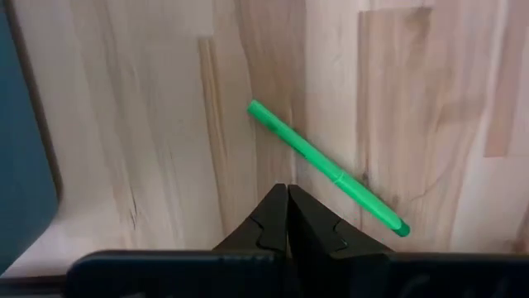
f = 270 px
* **the green pen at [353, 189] offset from the gripper tips along pointing direction:** 6 cm
* **the teal bin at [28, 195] offset from the gripper tips along pointing direction:** 5 cm
* **side offset from the fingertips to the green pen:** 5 cm to the right
* **the teal bin offset from gripper (L/R):** 16 cm to the left
